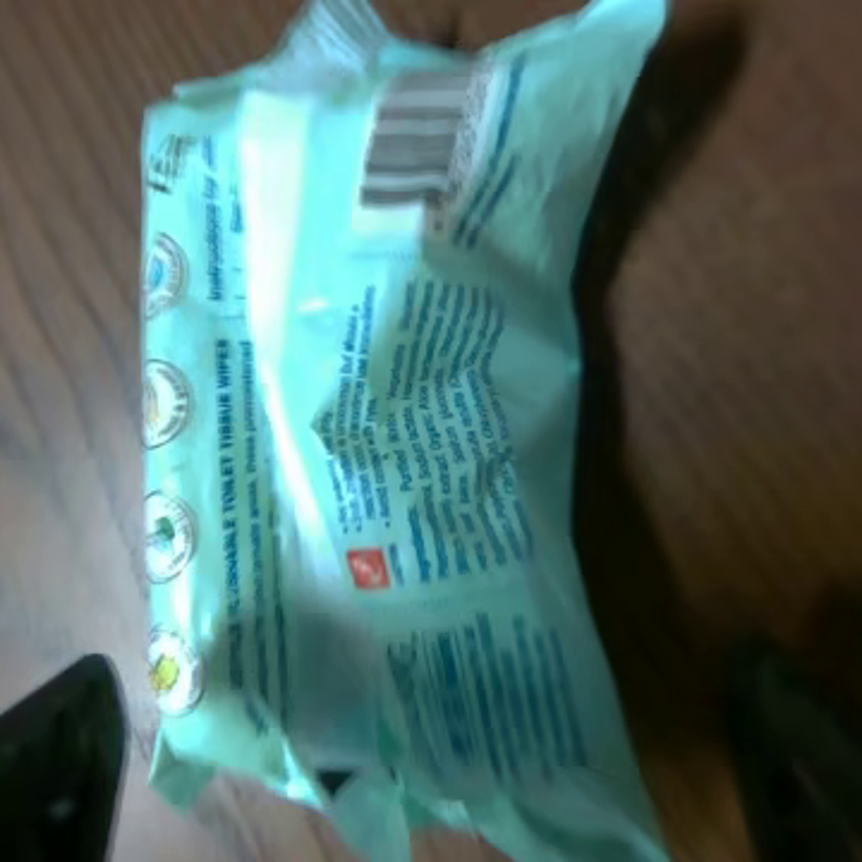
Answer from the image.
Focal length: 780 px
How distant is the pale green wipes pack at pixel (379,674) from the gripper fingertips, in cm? 0.8cm
